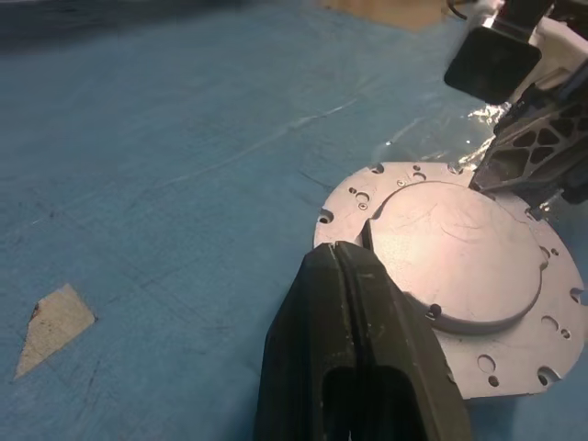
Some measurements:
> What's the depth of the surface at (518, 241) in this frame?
~4.9 inches.
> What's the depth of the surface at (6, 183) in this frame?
~7.8 inches.
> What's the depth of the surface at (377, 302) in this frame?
~2.7 inches.
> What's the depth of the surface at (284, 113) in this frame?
~11.6 inches.
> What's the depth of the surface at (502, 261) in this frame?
~4.6 inches.
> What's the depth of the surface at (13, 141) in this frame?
~9.1 inches.
